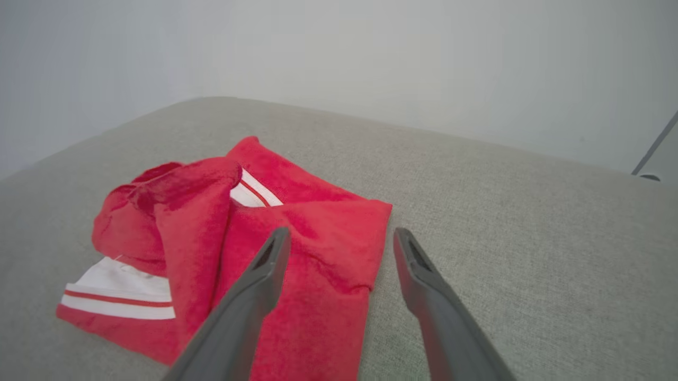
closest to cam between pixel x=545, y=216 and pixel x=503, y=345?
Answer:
pixel x=503, y=345
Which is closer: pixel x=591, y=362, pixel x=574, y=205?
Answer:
pixel x=591, y=362
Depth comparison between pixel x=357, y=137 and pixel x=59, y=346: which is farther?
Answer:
pixel x=357, y=137
